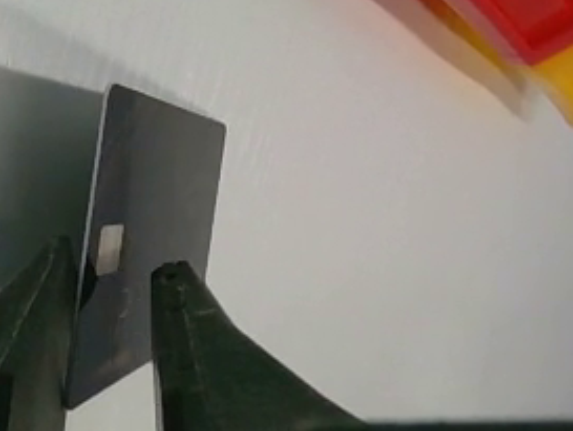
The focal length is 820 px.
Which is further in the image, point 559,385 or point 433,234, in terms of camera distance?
point 559,385

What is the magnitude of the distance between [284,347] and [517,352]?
0.30 metres

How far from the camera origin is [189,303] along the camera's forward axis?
0.379ft

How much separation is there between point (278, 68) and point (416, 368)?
19.4 centimetres

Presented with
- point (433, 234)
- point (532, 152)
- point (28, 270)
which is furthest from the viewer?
point (532, 152)

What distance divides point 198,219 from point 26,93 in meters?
0.06

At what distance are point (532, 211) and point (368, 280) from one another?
0.20 m

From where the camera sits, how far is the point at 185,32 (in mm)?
189

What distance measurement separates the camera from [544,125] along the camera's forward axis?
467mm

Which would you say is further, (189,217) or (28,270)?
(189,217)

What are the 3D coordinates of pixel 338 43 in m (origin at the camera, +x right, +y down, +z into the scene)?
(0.015, -0.052, 0.253)

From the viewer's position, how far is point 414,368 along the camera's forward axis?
37.5cm

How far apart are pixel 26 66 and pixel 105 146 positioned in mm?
30

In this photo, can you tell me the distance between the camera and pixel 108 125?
0.13 meters

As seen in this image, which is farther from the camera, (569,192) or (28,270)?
(569,192)

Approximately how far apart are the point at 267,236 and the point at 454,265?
0.555 feet

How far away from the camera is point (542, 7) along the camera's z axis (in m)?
0.28

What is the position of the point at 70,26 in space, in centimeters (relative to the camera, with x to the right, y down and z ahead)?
(-4.3, -3.7, 15.7)

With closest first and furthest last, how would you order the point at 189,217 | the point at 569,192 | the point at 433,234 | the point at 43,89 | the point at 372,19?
the point at 43,89, the point at 189,217, the point at 372,19, the point at 433,234, the point at 569,192

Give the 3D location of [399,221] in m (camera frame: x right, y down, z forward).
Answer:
(0.042, 0.002, 0.325)

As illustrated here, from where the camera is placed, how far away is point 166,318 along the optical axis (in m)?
0.11

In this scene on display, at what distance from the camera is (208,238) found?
0.682 ft

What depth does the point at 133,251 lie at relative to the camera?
6.18 inches
